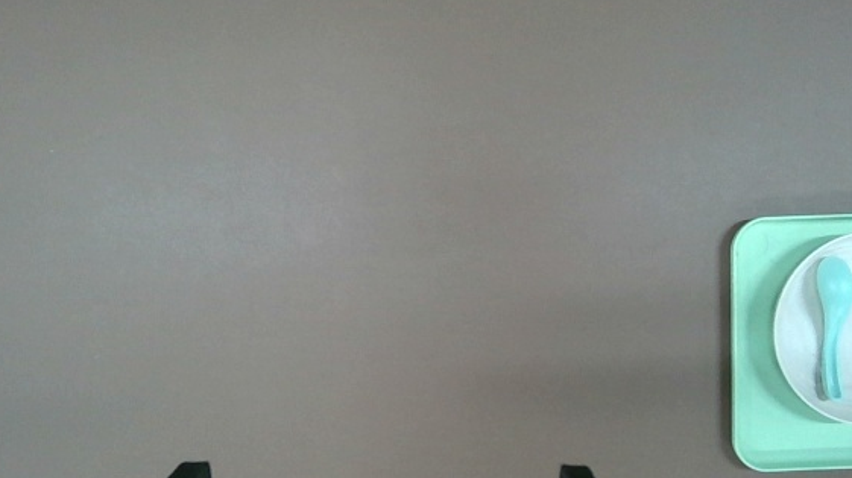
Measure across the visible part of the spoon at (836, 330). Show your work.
True size ≈ 14.6 cm
Endpoints: (836, 257), (836, 399)
Size in pixels = 399 − 257 = 142 px
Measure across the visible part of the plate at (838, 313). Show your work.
True size ≈ 18.6 cm
Endpoints: (838, 239), (838, 419)
Size in pixels = 419 − 239 = 180 px
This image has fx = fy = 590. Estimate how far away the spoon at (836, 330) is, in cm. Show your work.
Depth = focal length × true size / size in pixels = 590 × 14.6 / 142 = 60.7 cm
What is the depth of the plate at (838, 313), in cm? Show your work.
Depth = focal length × true size / size in pixels = 590 × 18.6 / 180 = 61.0 cm
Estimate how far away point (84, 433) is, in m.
0.61
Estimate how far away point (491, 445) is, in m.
0.62
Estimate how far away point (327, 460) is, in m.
0.62
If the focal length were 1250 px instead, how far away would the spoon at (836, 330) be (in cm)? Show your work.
Depth = focal length × true size / size in pixels = 1250 × 14.6 / 142 = 128.5 cm
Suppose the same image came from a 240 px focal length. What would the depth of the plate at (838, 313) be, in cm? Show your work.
Depth = focal length × true size / size in pixels = 240 × 18.6 / 180 = 24.8 cm
